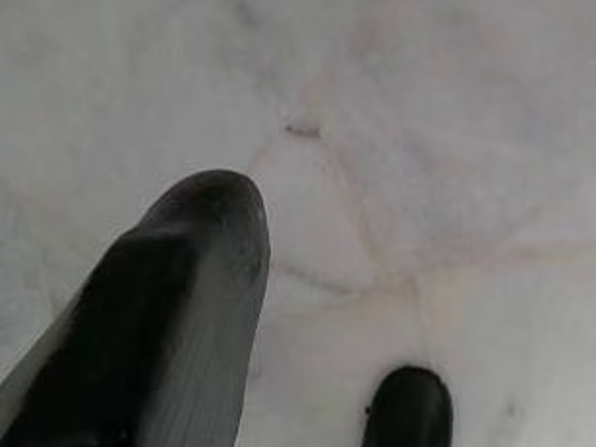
Q1. What is the distance between the camera and point <418, 235>? In metres, please. Leave out the unit.
A1. 0.679

Q2. What is the distance between the camera and point <566, 177>? In metres, please. Leave out the unit.
A2. 0.658

Q3. What is the distance between the camera and point <300, 378>? In metres, please. Leave out the unit.
A3. 0.685

Q4. What is the distance between the camera and point <165, 70>? In metres, please. Leave out the unit.
A4. 0.749

Q5. What is the distance between the camera and point <405, 440>? In metres, please. Leave out the unit.
A5. 0.635

Q6. What is the distance between the camera and point <397, 254>? In metres, please. Leave out the unit.
A6. 0.681

Q7. Let me know the depth of point <219, 14>. In metres, please. Leave out the unit.
A7. 0.745

